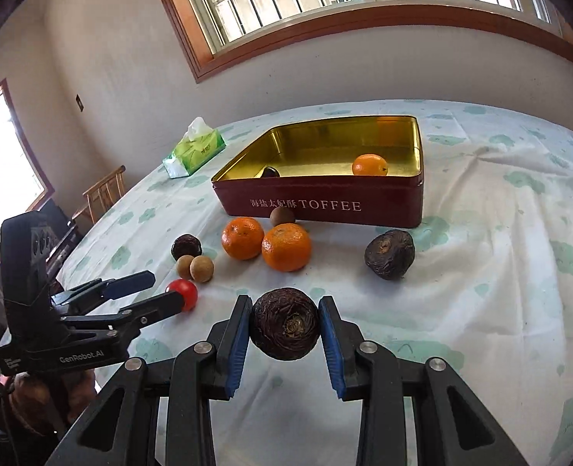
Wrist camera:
From where the picture was taken, pixel [124, 366] is about 59 millimetres away.
Looking through the camera, pixel [246, 274] is about 212 millimetres away.
The camera sees pixel [440, 291] at a depth of 139 millimetres.
Taking depth into account, pixel [440, 291] and pixel [263, 237] are 157 millimetres apart.
In this image, the depth of pixel [263, 237] is roughly 219 millimetres.
Pixel [412, 146] sits 291 millimetres from the camera.
The scene depth at pixel [188, 271] is 223 millimetres.
